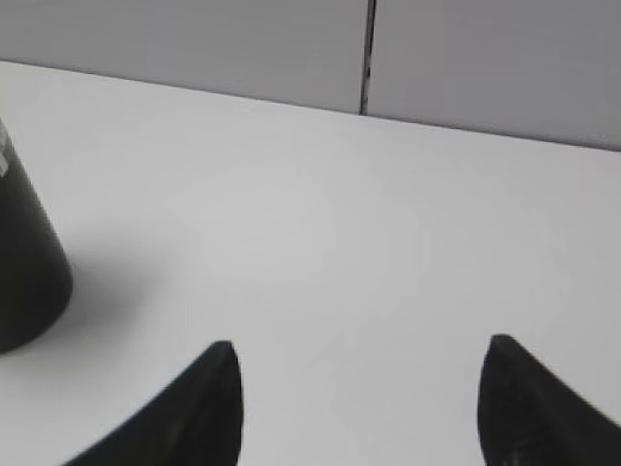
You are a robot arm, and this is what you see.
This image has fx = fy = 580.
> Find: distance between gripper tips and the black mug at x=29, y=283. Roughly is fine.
16 centimetres from the fingertips.
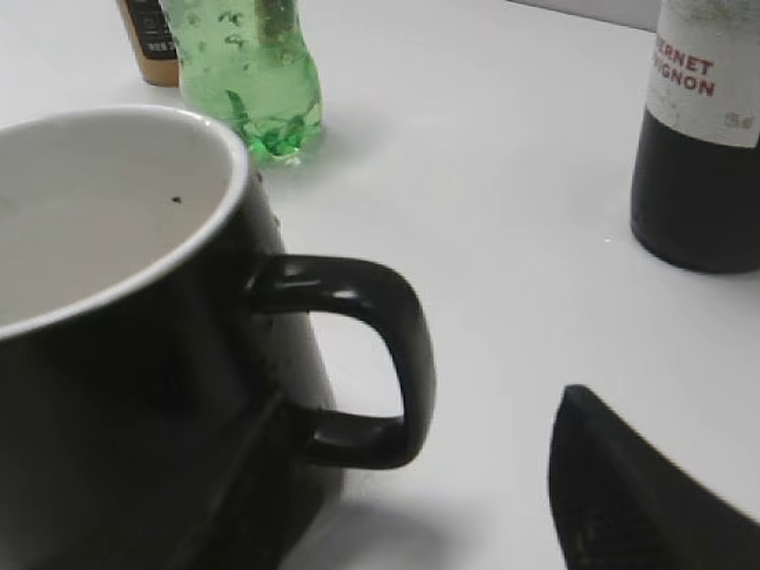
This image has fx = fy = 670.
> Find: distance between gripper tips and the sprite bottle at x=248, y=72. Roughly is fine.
21 centimetres from the fingertips.
